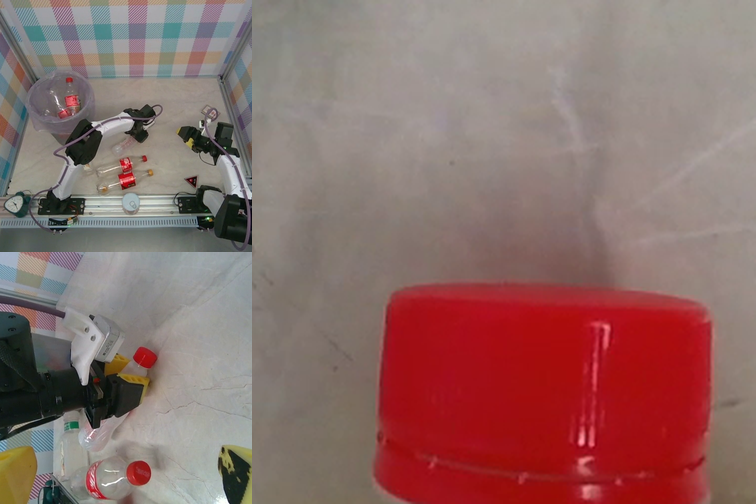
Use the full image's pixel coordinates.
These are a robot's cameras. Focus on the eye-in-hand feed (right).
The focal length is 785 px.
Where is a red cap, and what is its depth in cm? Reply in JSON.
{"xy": [545, 393], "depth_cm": 6.5}
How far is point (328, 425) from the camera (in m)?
0.092
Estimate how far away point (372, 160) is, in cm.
8.6
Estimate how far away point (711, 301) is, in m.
0.086
